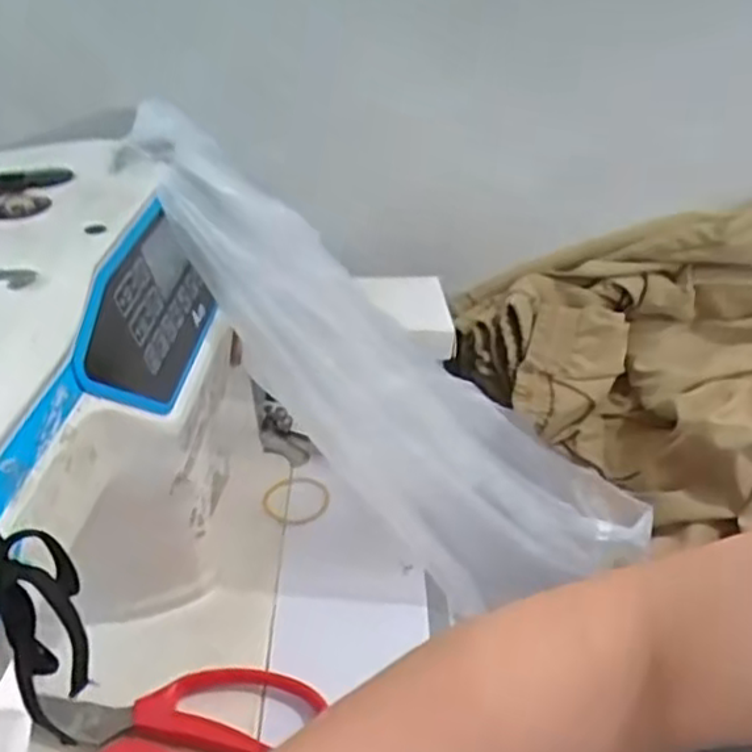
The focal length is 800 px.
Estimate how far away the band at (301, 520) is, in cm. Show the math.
Endpoints: (262, 500), (330, 500)
Physical span ≈ 4.4 cm
Apparent span = 330 - 262 = 68 px
Depth = focal length × physical span / apparent span = 800 × 4.4 / 68 = 51.8 cm
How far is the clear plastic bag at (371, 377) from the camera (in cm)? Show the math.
Endpoints: (130, 132), (635, 558)
Physical span ≈ 37.0 cm
Apparent span = √((635 - 130)² + (558 - 132)²) = 661 px
Depth = focal length × physical span / apparent span = 800 × 37.0 / 661 = 44.8 cm
